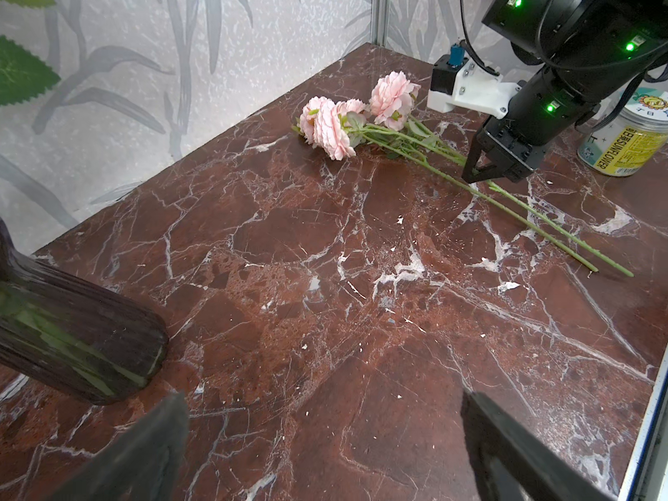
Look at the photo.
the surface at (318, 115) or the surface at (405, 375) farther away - The surface at (318, 115)
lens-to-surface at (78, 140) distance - 41.8 cm
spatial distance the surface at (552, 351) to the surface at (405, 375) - 16.4 cm
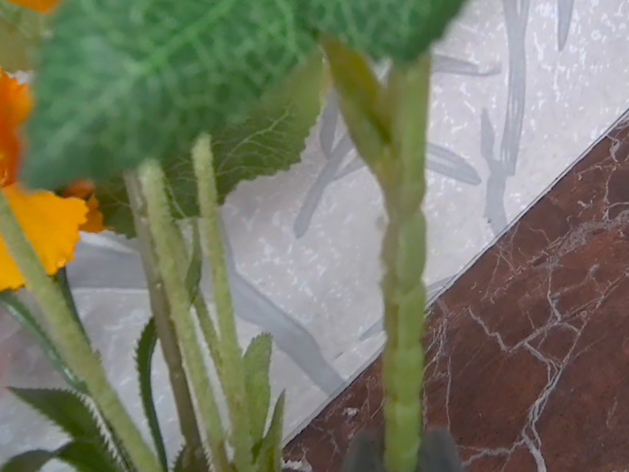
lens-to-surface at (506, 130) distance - 45.3 cm
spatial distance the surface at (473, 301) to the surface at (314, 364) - 14.7 cm
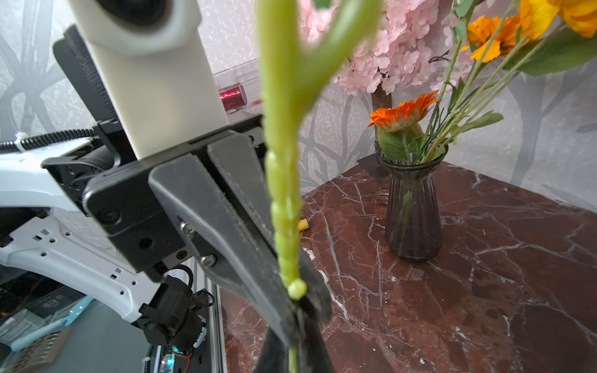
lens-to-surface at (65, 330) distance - 56.9 cm
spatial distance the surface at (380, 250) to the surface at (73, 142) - 50.8 cm
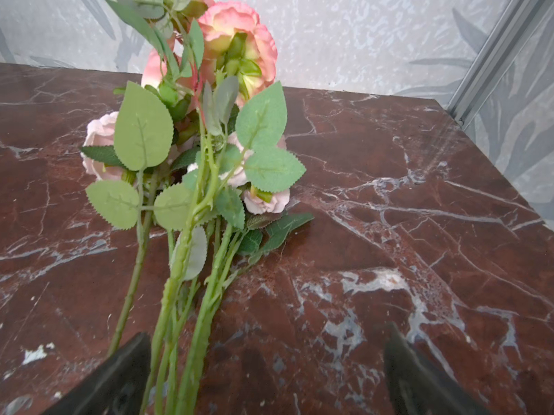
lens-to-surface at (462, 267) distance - 20.2 cm
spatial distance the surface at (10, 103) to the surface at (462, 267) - 56.0 cm
